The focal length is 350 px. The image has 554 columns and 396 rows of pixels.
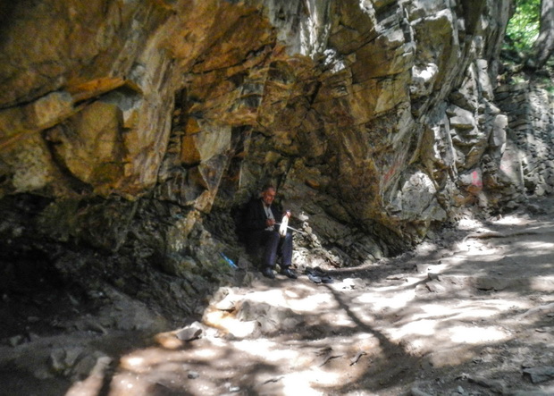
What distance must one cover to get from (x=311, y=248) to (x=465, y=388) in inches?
231

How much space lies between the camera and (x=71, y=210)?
13.7 feet

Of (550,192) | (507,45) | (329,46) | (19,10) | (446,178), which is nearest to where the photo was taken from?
(19,10)

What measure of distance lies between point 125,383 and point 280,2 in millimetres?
4557

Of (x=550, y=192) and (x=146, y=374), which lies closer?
(x=146, y=374)

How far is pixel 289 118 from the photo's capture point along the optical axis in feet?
25.1

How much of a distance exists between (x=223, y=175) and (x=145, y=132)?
285cm

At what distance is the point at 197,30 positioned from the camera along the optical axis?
3.72m

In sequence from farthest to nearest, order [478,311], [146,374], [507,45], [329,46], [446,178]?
[507,45]
[446,178]
[329,46]
[478,311]
[146,374]

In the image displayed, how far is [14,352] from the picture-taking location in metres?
3.06

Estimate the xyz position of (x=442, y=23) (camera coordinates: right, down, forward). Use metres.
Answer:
(3.63, -3.82, 7.64)

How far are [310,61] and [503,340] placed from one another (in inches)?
186

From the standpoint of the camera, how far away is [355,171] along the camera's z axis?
8.18 m

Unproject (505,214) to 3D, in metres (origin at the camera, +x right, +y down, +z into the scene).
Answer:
(7.02, 0.52, 10.72)

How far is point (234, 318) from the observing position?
182 inches

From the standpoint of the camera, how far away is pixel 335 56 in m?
6.68

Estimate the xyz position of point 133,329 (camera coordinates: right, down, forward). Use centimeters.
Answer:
(-162, 149, 394)

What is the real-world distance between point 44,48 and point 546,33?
16561mm

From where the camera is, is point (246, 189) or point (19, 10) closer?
point (19, 10)

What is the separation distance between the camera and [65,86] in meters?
3.04

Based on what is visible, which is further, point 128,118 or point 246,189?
point 246,189

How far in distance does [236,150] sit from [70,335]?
3.86 m

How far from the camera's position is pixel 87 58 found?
3.00 metres
